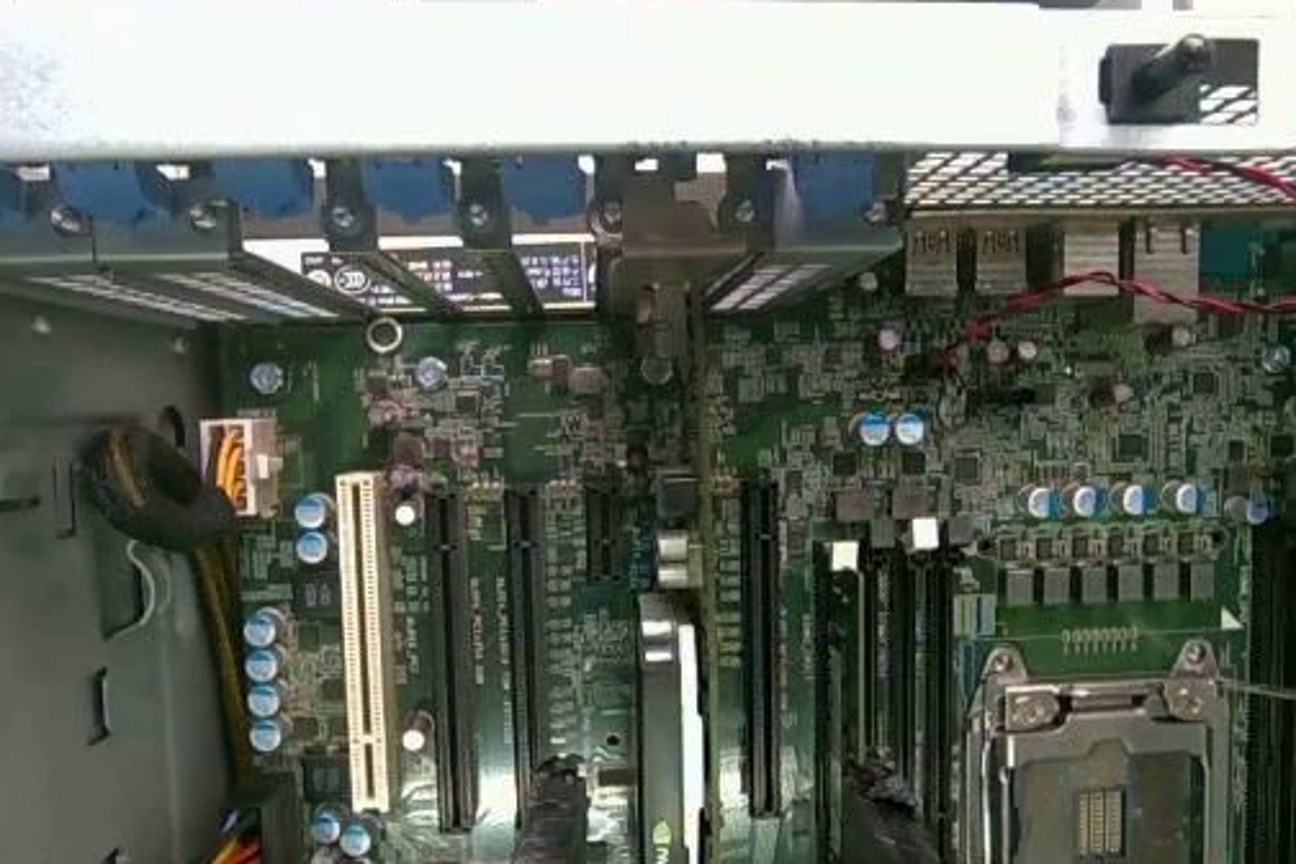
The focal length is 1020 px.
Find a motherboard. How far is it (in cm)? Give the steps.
Pixel: (790, 567)
Opposite edges: (249, 704), (1261, 618)
Size in the image = sqrt((1261 - 249)**2 + (704 - 618)**2) = 1016 px
True size ~ 27.4 cm
Distance = focal length * true size / size in the image = 1020 * 27.4 / 1016 = 27.5 cm
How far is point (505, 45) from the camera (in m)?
0.11
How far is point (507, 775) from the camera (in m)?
0.27
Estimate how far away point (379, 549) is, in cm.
25.4
